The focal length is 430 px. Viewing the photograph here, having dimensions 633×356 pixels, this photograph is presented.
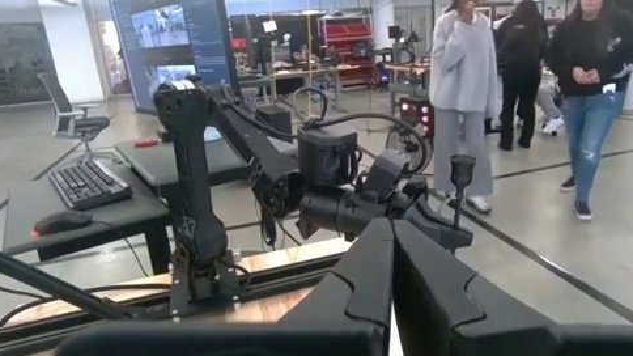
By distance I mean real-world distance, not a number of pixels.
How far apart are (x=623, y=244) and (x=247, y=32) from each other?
427.2cm

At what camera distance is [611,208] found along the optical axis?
2.908 metres

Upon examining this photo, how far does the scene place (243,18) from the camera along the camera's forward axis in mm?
5018

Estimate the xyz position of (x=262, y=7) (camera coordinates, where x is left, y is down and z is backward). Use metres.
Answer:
(0.660, -2.101, -5.209)

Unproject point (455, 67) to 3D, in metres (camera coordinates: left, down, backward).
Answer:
(-0.931, -0.738, -2.743)

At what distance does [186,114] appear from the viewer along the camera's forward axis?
25.78 inches

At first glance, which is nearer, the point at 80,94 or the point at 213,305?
the point at 213,305

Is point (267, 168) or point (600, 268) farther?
point (600, 268)

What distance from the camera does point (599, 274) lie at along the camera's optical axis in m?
2.202

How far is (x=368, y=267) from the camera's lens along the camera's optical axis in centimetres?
7.6

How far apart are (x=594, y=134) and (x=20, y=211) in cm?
305.6

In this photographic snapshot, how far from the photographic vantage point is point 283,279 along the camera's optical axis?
0.869 m

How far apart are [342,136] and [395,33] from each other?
512.0 cm

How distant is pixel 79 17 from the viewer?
520.6 centimetres

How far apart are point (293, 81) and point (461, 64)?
2.836 m

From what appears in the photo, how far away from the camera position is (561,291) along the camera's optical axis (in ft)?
6.919

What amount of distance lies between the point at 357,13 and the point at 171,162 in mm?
4616

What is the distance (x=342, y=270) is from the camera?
7.5 centimetres

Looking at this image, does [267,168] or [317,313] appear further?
[267,168]

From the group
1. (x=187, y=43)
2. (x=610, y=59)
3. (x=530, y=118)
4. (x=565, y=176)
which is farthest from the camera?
(x=530, y=118)

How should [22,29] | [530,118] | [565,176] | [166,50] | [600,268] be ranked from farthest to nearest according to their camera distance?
[22,29] > [530,118] > [565,176] > [600,268] > [166,50]

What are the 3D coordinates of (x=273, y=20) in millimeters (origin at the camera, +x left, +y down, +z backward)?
(512, -1927, -5171)

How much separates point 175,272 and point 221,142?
674 mm
